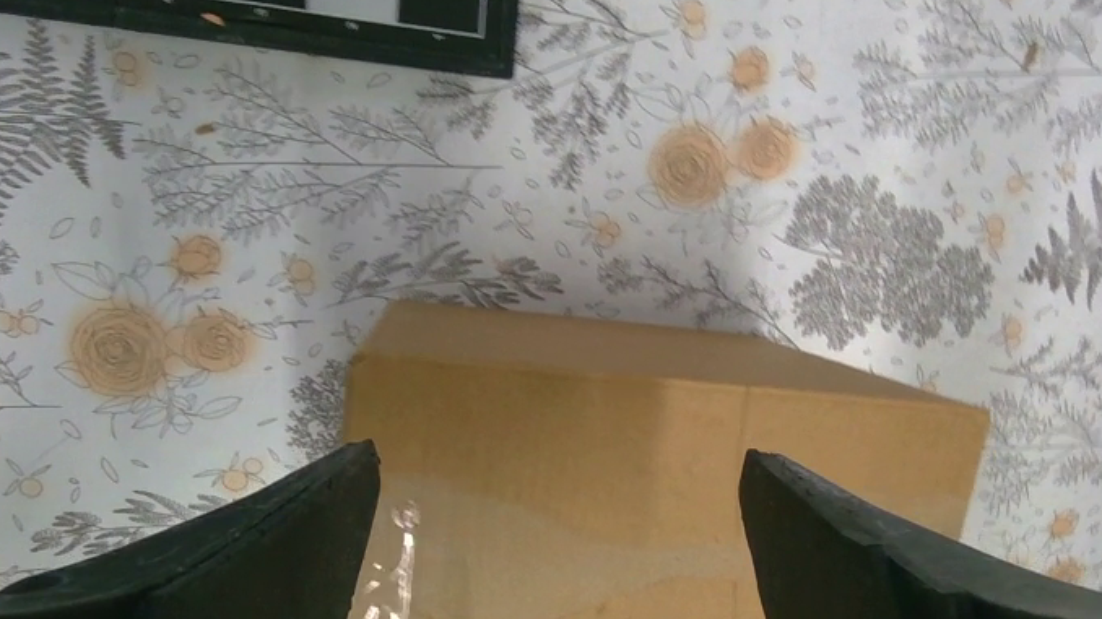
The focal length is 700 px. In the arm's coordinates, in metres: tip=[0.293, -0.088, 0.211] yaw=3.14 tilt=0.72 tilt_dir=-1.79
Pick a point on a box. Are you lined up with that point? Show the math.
Box: pixel (561, 603)
Where the gripper would land if it went straight down: (530, 423)
Error right in the image ≈ 0.009 m
Error up in the image ≈ -0.055 m
Image right, in the arm's axes = (cos(yaw), sin(yaw)) = (cos(3.14), sin(3.14)) = (-1.000, 0.002)
Image up, in the arm's axes = (-sin(yaw), cos(yaw)) = (-0.002, -1.000)
Move = error right · image right + error up · image up = 0.009 · (-1.000, 0.002) + (-0.055) · (-0.002, -1.000) = (-0.009, 0.055) m
New position = tip + move = (0.293, -0.088) + (-0.009, 0.055) = (0.284, -0.033) m
Length of the move = √((-0.009)² + 0.055²) = 0.056 m
Lined up (within 0.02 m)? 0.056 ≥ 0.02, so no
